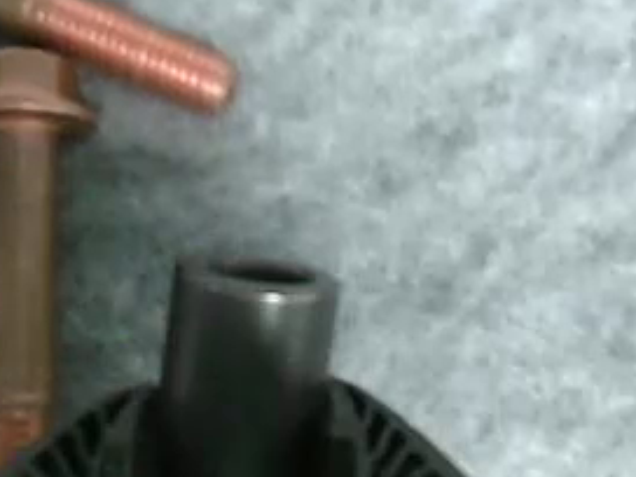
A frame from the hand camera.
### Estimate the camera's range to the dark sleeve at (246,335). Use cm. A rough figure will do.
11 centimetres

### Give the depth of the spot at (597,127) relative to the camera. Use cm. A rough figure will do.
15 centimetres

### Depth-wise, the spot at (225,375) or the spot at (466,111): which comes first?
The spot at (225,375)

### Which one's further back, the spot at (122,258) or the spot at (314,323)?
The spot at (122,258)

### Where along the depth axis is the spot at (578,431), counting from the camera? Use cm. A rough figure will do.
14 centimetres

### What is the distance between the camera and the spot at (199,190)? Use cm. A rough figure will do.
15 centimetres

